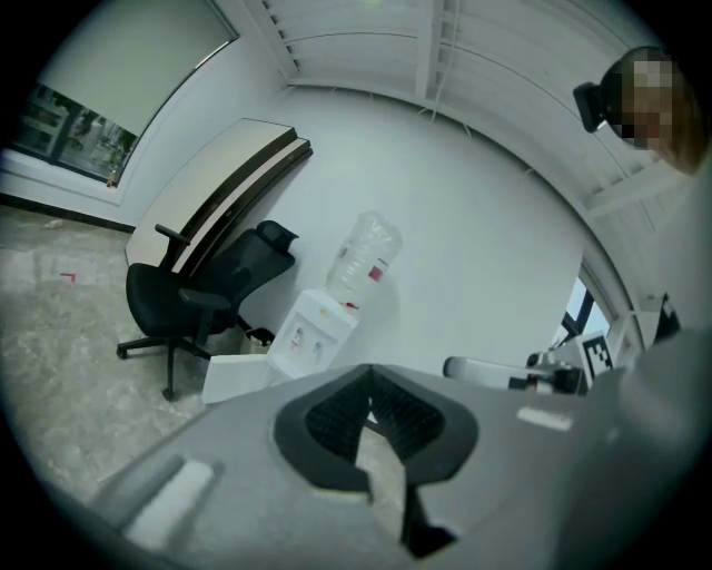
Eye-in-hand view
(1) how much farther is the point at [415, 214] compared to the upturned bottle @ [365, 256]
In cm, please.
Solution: 37.0 cm
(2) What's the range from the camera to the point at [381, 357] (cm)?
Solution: 111.7 cm
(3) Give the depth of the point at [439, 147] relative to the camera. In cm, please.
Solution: 109.9 cm
